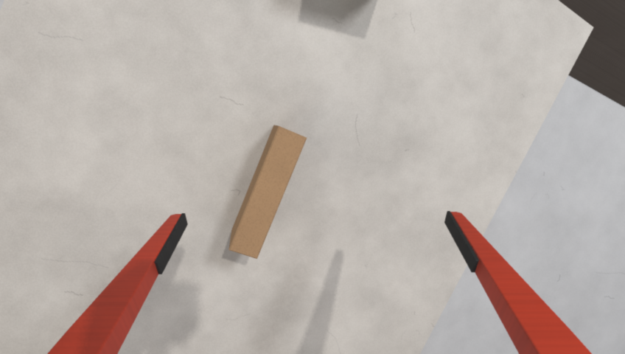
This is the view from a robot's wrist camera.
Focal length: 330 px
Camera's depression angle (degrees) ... 76 deg
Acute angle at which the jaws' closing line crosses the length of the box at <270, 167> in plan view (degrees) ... 66 deg
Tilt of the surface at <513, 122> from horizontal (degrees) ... 0 deg
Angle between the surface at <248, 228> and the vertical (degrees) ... 90 deg
